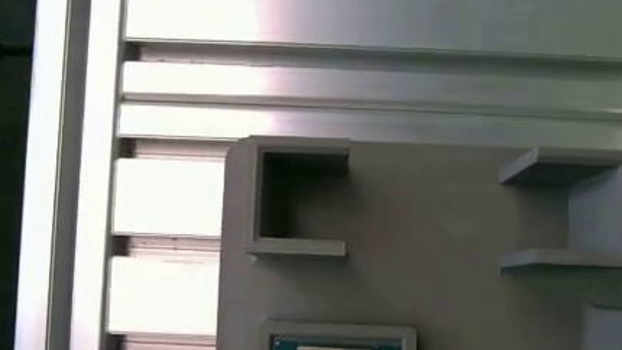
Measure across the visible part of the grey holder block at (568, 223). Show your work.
True span ≈ 3.8 cm
Opposite edges: (568, 149), (569, 265)
Span in pixels = √((569 - 568)² + (265 - 149)²) = 116 px
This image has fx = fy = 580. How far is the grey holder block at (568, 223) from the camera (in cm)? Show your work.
Depth = focal length · true span / span in pixels = 580 · 3.8 / 116 = 19.0 cm
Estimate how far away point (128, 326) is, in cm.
23.1
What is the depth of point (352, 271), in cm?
22.3
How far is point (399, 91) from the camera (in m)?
0.233
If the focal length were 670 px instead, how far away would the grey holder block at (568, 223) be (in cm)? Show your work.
Depth = focal length · true span / span in pixels = 670 · 3.8 / 116 = 21.9 cm
